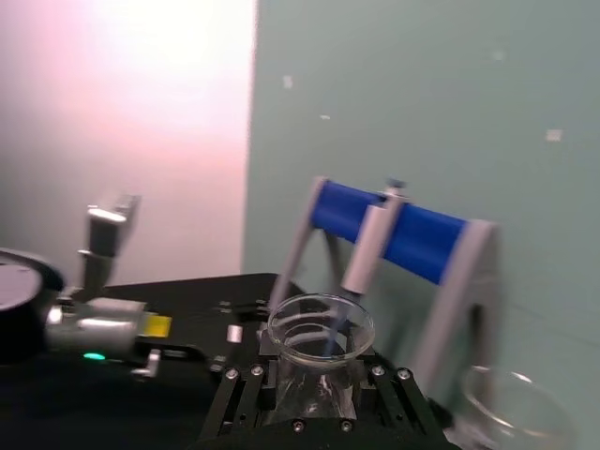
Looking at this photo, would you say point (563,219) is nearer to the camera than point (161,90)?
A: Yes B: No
A: Yes

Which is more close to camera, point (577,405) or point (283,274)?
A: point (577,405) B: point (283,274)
A: point (577,405)

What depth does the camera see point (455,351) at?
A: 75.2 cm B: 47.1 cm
B: 47.1 cm

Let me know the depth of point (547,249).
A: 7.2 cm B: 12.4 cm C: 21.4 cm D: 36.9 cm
D: 36.9 cm

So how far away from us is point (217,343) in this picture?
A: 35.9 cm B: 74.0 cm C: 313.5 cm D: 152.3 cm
A: 35.9 cm

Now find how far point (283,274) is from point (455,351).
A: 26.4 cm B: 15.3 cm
A: 26.4 cm

